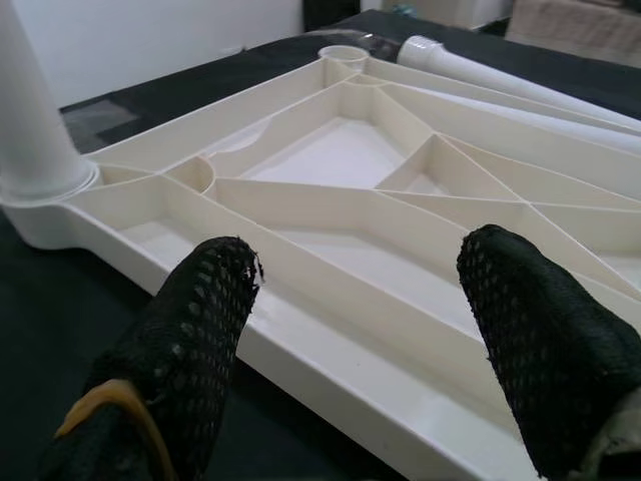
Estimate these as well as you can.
The z-distance from the camera to pixel (451, 192) is 27.0 cm.
The z-distance from the camera to pixel (565, 179) is 25.3 cm.
The z-distance from the camera to pixel (367, 102) is 34.9 cm.
The z-distance from the camera to pixel (487, 177) is 24.8 cm.
The z-distance from the camera to pixel (521, 346) is 7.1 cm.
The z-distance from the camera to pixel (498, 121) is 29.9 cm.
